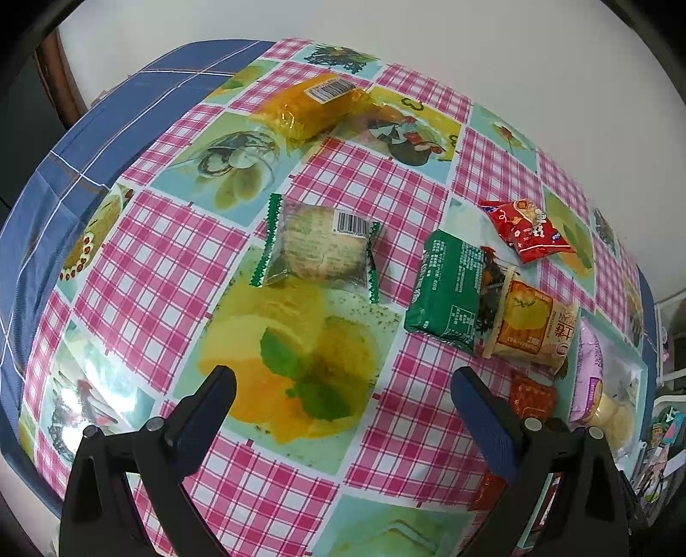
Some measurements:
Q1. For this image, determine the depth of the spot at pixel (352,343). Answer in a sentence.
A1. Seen from the camera, the spot at pixel (352,343) lies at a depth of 16.1 centimetres.

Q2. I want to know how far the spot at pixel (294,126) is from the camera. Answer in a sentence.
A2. The distance between the lens and the spot at pixel (294,126) is 17.2 centimetres.

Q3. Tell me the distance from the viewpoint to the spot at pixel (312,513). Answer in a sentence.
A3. Looking through the camera, the spot at pixel (312,513) is about 12.0 centimetres away.

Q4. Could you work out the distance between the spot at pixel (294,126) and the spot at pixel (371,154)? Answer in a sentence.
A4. The distance of the spot at pixel (294,126) from the spot at pixel (371,154) is about 7.3 centimetres.

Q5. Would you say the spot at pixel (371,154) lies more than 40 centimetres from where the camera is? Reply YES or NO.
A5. NO

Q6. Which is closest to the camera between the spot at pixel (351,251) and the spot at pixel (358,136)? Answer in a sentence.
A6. In this photo, of the spot at pixel (351,251) and the spot at pixel (358,136), the one closer to the camera is the spot at pixel (351,251).

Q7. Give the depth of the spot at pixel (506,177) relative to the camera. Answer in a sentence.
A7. The spot at pixel (506,177) appears at a camera distance of 22.9 centimetres.

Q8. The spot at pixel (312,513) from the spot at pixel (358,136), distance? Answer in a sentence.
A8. In the real scene, the spot at pixel (312,513) and the spot at pixel (358,136) are separated by 29.9 centimetres, point to point.

